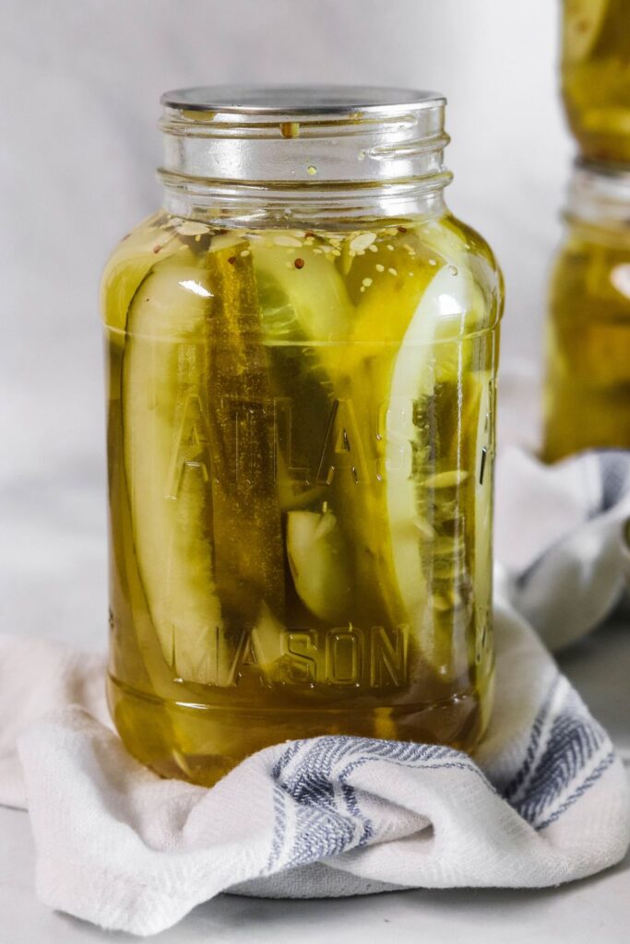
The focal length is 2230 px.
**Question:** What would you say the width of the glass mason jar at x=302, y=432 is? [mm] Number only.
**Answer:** 94

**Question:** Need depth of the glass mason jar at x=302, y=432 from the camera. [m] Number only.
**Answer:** 0.539

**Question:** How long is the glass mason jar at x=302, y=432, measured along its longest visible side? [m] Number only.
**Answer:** 0.158

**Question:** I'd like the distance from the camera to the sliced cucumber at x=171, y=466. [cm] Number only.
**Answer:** 55.1

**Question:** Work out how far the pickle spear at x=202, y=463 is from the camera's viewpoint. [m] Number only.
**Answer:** 0.547

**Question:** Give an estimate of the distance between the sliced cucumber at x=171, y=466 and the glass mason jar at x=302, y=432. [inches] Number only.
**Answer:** 1.4

